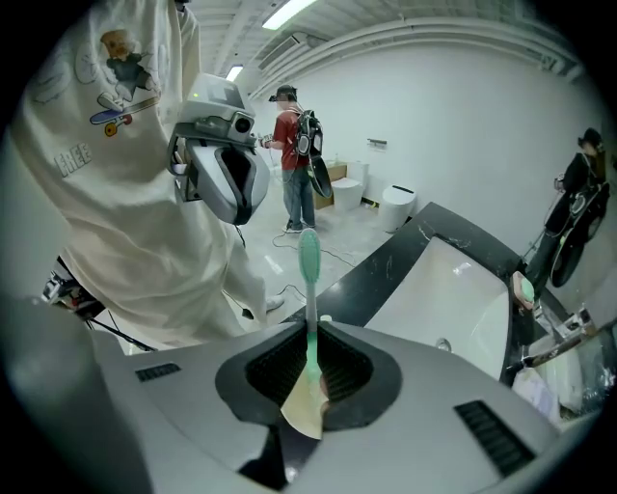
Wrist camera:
Query: Can you tell me which is farther away, the spot at (363,192) or the spot at (416,217)?
Result: the spot at (363,192)
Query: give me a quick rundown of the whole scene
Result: A gripper holds a green and white toothbrush beside a white sink set in a dark countertop. Someone in cream clothes stands on the left next to another gripper device, and a person in a red top with a backpack is further back near some toilets. The room has white walls and ceiling strip lights.
Query: Along the viewing direction, how far away is the toilet at (397,205) in m?
Result: around 1.56 m
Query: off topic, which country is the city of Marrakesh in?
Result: Morocco
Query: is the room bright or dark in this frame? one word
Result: Bright
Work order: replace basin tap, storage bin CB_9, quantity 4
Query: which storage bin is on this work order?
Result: The storage bin is CB_9.
Query: What's the distance from my viewpoint to the spot at (288,304) in m?
Result: around 1.19 m
Query: From this vantage point, how far off is the spot at (229,177) in m?
Result: around 0.11 m
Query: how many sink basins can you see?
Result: Just one
